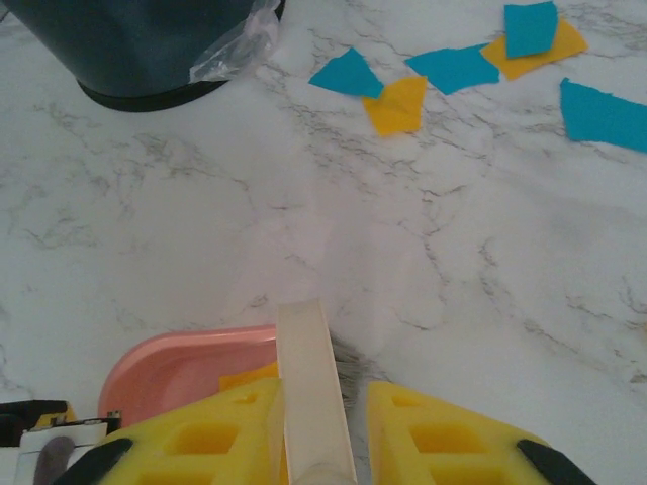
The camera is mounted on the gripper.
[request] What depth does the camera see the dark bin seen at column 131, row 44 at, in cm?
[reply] About 30.3 cm.
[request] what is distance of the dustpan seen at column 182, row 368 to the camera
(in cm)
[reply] About 25.4 cm.
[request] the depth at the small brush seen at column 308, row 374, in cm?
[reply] About 10.4 cm.
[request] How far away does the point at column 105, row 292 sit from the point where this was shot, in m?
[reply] About 0.301 m.
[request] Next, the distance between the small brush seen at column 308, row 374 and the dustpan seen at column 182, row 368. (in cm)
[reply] About 17.8 cm.
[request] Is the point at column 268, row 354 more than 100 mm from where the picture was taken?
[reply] Yes.
